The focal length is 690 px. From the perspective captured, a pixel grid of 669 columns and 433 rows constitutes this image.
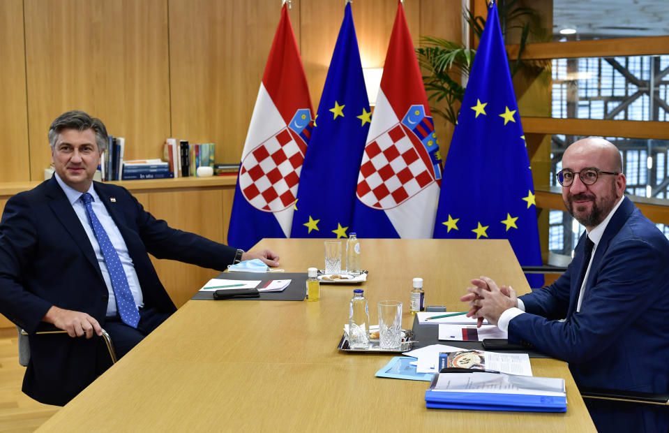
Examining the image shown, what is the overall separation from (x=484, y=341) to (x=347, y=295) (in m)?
0.68

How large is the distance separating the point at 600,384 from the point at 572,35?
3422 millimetres

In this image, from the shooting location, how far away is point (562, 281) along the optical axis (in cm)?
235

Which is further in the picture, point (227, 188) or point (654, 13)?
point (227, 188)

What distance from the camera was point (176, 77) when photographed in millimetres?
5141

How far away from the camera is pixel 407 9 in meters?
5.41

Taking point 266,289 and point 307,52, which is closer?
point 266,289

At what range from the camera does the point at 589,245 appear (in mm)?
2066

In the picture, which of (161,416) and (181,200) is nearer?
(161,416)

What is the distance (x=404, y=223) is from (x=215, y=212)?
1424 millimetres

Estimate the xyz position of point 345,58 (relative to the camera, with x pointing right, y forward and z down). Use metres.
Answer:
(0.07, 4.60, -1.06)

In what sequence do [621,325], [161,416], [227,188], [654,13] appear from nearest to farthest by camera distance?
[161,416] → [621,325] → [654,13] → [227,188]

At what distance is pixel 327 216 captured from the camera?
4.57 metres

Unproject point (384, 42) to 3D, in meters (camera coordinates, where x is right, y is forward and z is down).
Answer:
(0.39, 5.41, -1.37)

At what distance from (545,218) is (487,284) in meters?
3.07

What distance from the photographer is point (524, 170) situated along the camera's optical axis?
426 centimetres

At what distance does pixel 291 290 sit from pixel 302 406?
1.03 m

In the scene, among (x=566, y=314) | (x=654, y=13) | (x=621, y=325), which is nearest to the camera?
(x=621, y=325)

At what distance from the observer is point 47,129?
482cm

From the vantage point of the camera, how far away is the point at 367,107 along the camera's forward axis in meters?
4.60

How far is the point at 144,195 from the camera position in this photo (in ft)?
15.5

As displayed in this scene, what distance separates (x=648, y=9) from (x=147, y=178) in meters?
3.49

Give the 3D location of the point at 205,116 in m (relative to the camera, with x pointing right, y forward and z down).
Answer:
(-0.99, 5.25, -0.77)
